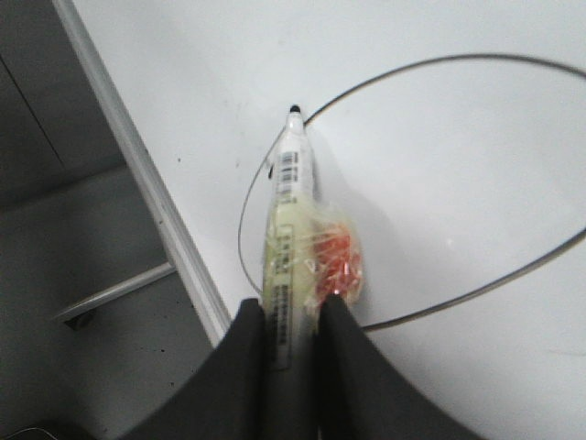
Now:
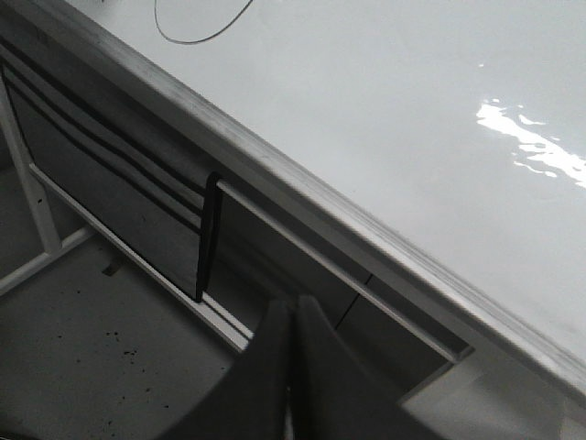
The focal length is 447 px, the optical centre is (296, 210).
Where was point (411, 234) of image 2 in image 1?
out of view
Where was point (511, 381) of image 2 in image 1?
out of view
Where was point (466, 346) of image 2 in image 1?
out of view
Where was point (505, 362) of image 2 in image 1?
out of view
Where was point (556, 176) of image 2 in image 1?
out of view
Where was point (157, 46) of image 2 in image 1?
[231, 277]
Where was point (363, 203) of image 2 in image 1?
out of view
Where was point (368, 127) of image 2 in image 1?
out of view
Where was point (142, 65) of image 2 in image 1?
[205, 295]
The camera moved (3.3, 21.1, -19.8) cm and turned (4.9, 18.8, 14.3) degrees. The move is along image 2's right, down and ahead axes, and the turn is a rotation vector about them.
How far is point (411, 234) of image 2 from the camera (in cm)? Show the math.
In image 1: out of view, so can't triangulate
Estimated depth: about 33.0 cm
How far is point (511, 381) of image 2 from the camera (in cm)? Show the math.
In image 1: out of view, so can't triangulate
Estimated depth: about 37.8 cm
